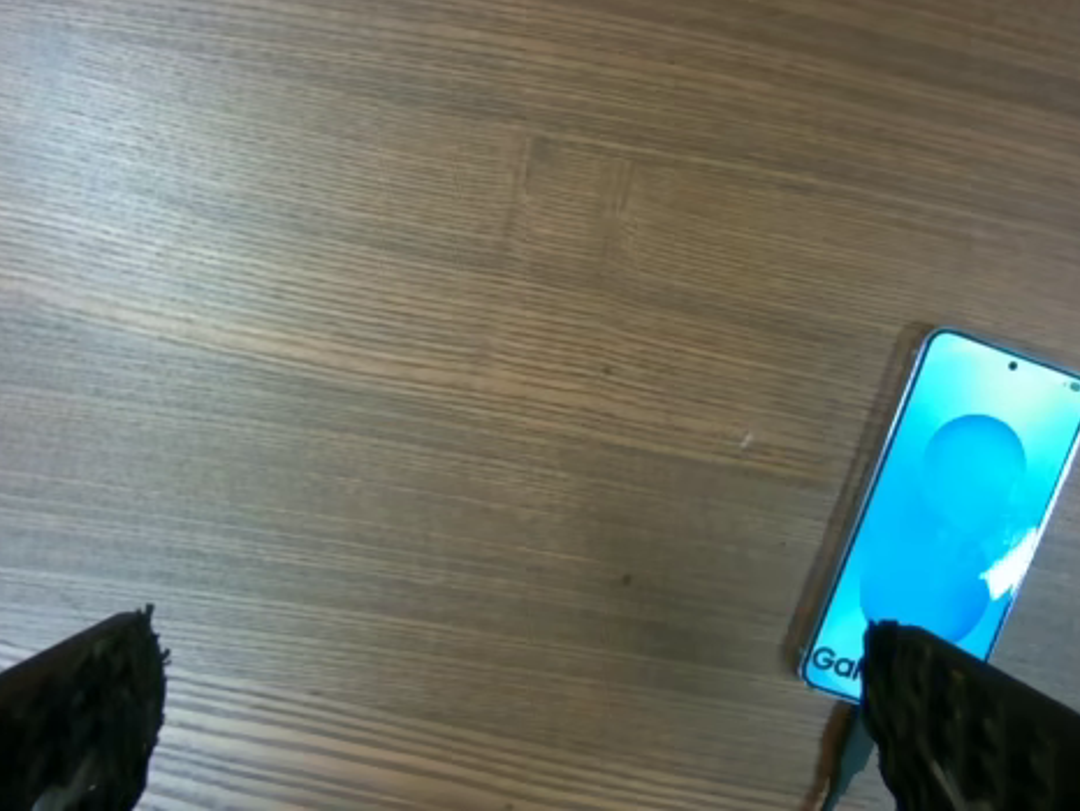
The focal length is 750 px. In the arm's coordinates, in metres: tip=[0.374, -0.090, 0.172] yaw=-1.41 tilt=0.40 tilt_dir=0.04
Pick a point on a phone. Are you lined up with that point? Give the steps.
Phone: pixel (993, 408)
Where the gripper would land: (499, 457)
Offset right in the picture ~ 0.186 m
Offset up in the picture ~ 0.020 m
Picture right, in the arm's axes = (cos(yaw), sin(yaw)) = (cos(-1.41), sin(-1.41)) = (0.160, -0.987)
Picture up, in the arm's axes = (-sin(yaw), cos(yaw)) = (0.987, 0.160)
Move = offset right * picture right + offset up * picture up = 0.186 * (0.160, -0.987) + 0.020 * (0.987, 0.160) = (0.050, -0.180) m
New position = tip + move = (0.374, -0.090) + (0.050, -0.180) = (0.424, -0.270) m
Distance to move = sqrt(0.050**2 + (-0.180)**2) = 0.187 m
Lined up (within 0.02 m)? 0.187 >= 0.02, so no
